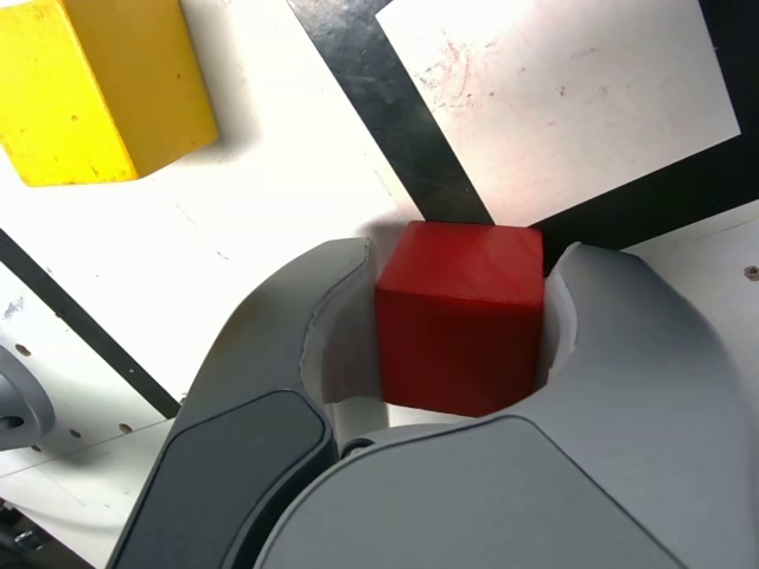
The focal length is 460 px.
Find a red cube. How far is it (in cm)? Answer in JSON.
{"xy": [459, 287], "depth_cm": 11.0}
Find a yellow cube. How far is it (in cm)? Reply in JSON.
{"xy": [103, 97], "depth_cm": 10.5}
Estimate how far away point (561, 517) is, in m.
0.051
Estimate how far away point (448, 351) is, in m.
0.115
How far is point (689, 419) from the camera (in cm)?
6.1
